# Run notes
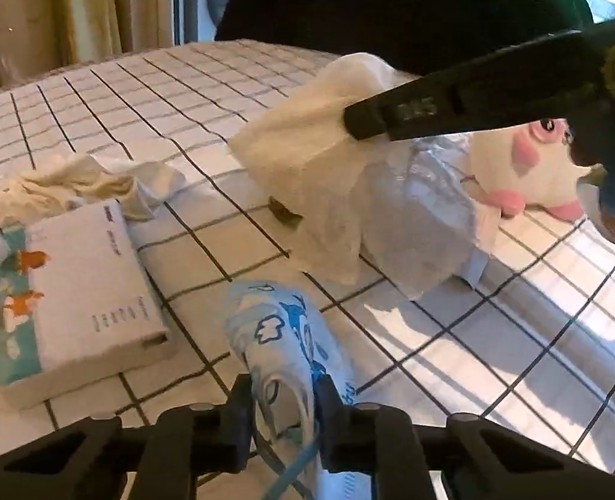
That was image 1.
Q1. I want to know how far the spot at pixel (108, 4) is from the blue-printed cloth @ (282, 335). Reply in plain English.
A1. Around 1643 mm, point to point.

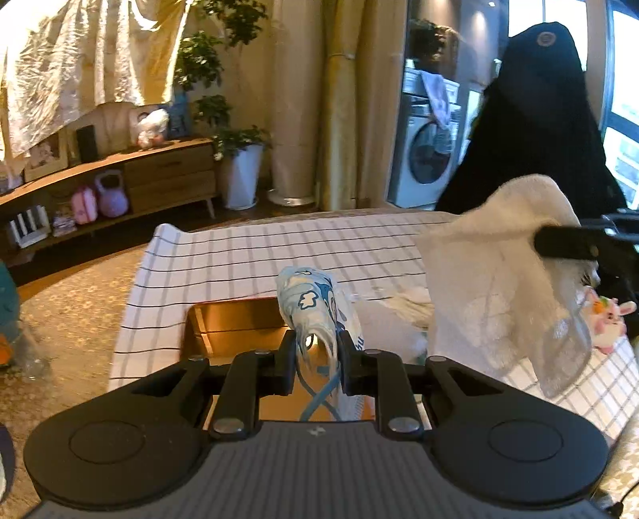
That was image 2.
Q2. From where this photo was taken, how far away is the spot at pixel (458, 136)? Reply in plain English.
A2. It's about 2022 mm away.

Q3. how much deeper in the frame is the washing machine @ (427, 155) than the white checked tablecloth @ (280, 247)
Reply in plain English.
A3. About 1349 mm.

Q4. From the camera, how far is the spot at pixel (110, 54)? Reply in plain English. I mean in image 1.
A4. Looks like 1421 mm.

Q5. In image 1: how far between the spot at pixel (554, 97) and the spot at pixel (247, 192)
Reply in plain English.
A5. I get 222 mm.

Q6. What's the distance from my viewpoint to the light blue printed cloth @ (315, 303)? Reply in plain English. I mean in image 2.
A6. It's 152 mm away.

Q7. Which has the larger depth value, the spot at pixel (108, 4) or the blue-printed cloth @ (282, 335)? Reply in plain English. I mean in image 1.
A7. That would be the spot at pixel (108, 4).

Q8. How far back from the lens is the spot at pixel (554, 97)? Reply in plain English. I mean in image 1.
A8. I'd say 115 mm.

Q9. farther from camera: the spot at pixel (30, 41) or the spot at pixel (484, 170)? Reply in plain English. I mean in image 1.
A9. Looks like the spot at pixel (30, 41).

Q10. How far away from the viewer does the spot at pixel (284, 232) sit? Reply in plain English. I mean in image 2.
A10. Around 627 mm.

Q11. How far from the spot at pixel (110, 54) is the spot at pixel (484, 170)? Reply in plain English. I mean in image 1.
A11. Close to 1540 mm.

